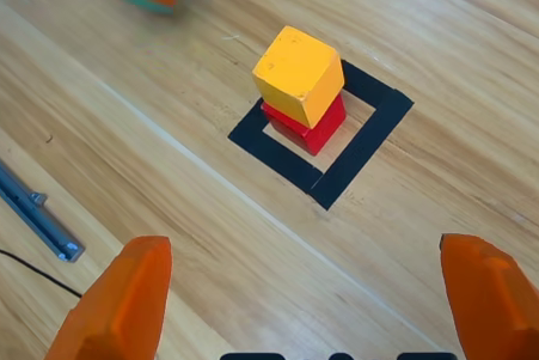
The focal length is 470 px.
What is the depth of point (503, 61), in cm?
33.5
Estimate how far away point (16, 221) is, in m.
0.400
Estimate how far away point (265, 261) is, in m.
0.343
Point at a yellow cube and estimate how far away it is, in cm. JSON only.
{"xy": [296, 74], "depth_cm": 28.0}
